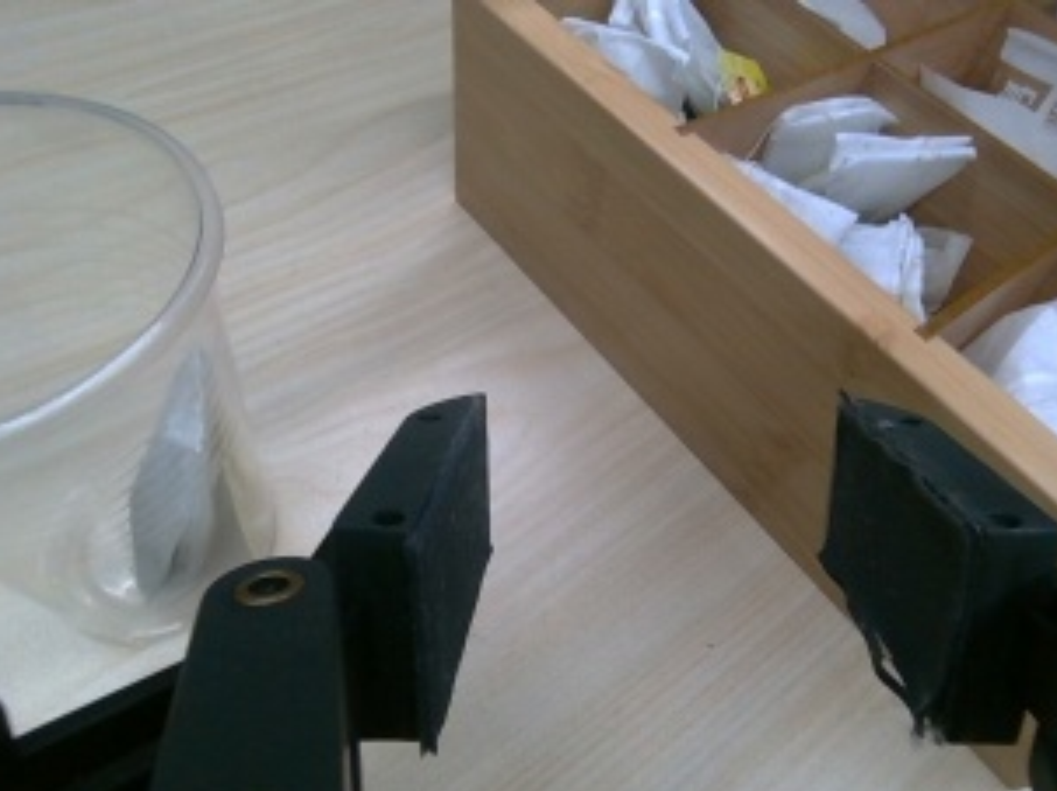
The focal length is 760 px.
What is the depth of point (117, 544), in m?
0.124
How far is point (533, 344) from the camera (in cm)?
22.7
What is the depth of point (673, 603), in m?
0.188
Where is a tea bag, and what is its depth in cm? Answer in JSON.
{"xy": [1023, 351], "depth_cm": 16.6}
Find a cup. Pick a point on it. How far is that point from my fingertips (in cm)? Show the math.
Where the fingertips would meet: pixel (663, 470), depth ≈ 11.4 cm
Cup: pixel (54, 453), depth ≈ 9.6 cm
Forward = object depth − fingertip depth = 9.6 − 11.4 = -1.8 cm
Right of the fingertips ≈ -7.9 cm
Down from the fingertips ≈ -0.3 cm
Total distance = √(forward² + right² + down²) = √((-1.8)² + (-7.9)² + (-0.3)²) = 8.1 cm
